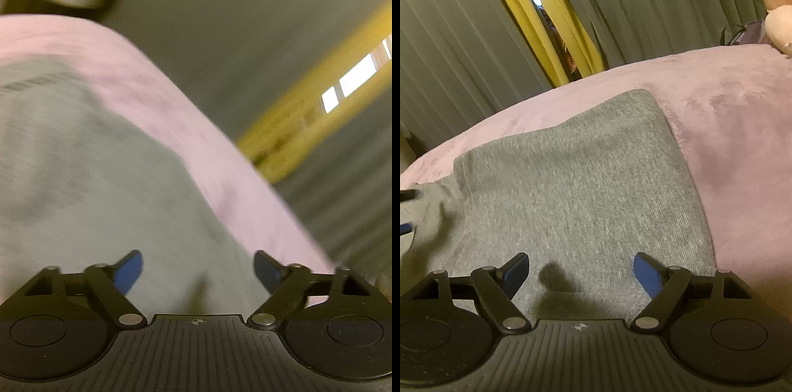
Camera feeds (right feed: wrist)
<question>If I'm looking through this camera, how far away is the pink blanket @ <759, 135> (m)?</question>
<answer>0.201 m</answer>
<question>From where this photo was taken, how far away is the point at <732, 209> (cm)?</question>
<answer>17.1 cm</answer>
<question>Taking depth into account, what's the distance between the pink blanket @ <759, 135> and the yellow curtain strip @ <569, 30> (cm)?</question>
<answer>110.7 cm</answer>
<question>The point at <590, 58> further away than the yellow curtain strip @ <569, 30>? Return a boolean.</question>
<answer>True</answer>
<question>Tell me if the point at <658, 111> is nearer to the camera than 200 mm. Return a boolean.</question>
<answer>False</answer>
